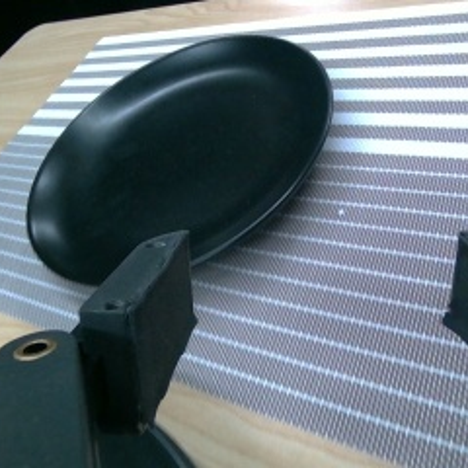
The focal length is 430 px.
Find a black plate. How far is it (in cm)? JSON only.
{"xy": [182, 147], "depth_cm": 29.4}
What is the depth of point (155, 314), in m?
0.077
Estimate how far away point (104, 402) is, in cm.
7.1
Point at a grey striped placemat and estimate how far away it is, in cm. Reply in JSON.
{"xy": [461, 155], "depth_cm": 22.6}
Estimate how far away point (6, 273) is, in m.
0.289
